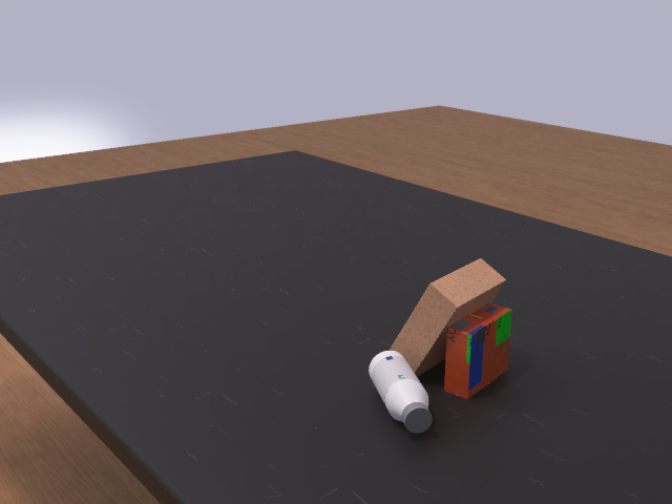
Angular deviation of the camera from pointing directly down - 71 degrees
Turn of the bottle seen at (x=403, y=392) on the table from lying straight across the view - 78 degrees
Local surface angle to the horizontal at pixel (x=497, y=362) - 90 degrees
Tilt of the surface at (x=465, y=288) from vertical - 61 degrees
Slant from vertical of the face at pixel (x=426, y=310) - 0 degrees
